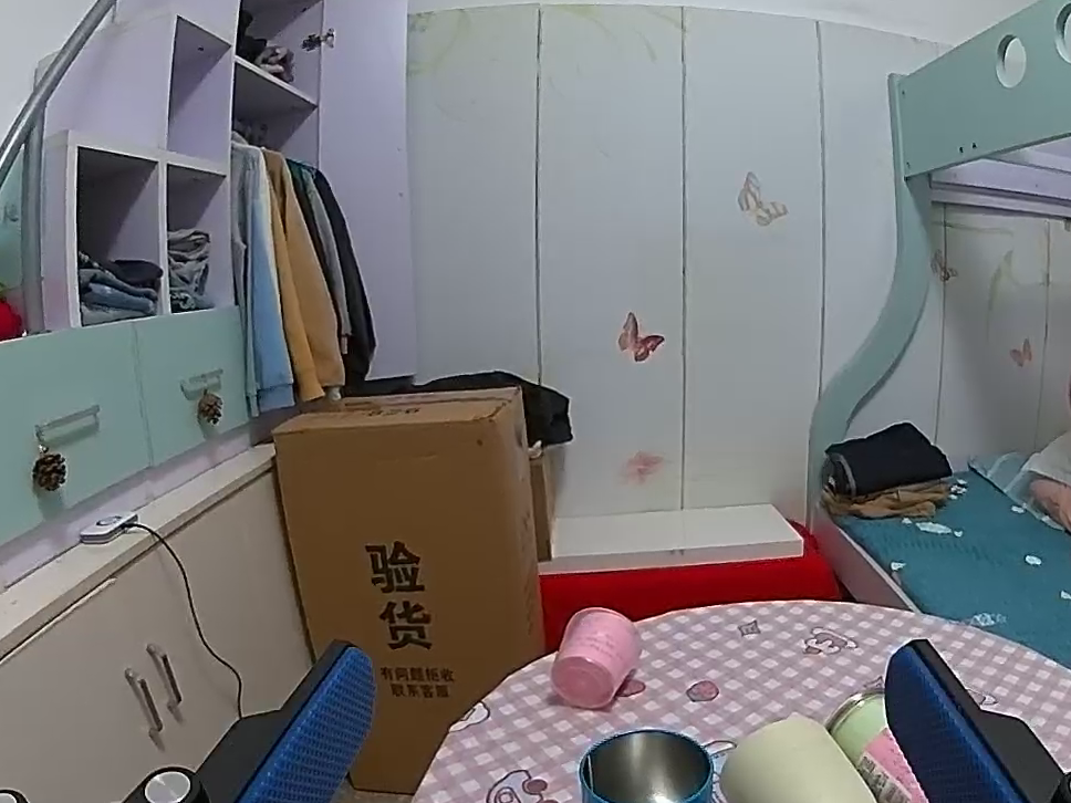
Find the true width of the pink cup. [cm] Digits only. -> 6.1
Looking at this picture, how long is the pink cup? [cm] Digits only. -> 8.7
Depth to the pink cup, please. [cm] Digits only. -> 54.2
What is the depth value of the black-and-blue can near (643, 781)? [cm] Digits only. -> 31.3
